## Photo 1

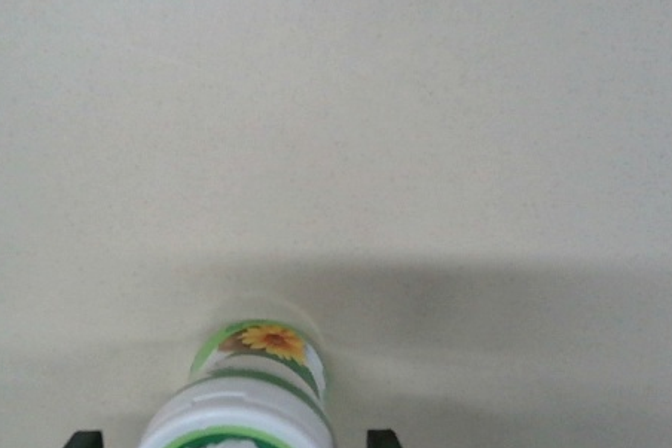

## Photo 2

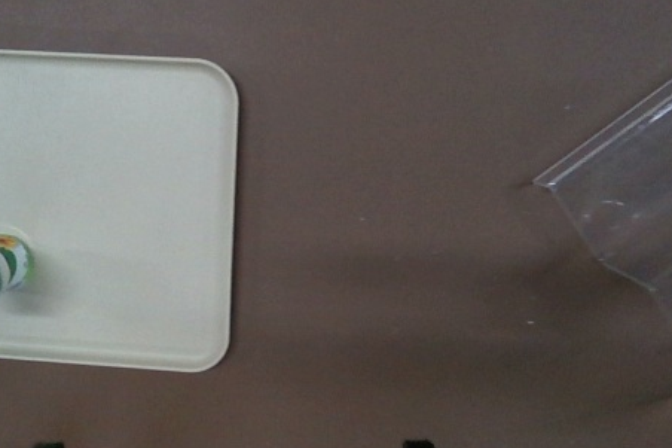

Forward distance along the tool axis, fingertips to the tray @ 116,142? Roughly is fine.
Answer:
13in
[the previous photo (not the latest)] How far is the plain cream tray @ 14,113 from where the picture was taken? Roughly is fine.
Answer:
8in
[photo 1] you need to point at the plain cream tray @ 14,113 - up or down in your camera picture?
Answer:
up
